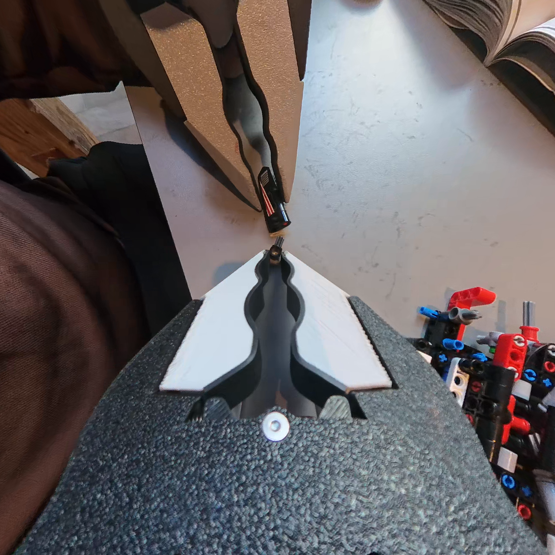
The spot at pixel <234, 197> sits 167 millimetres from the camera.
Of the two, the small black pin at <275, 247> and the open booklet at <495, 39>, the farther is the open booklet.
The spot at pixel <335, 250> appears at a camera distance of 157 millimetres.
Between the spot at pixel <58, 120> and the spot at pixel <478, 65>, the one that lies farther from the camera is the spot at pixel <58, 120>.
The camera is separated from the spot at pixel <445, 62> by 193 millimetres.
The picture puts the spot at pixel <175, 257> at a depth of 255 millimetres.
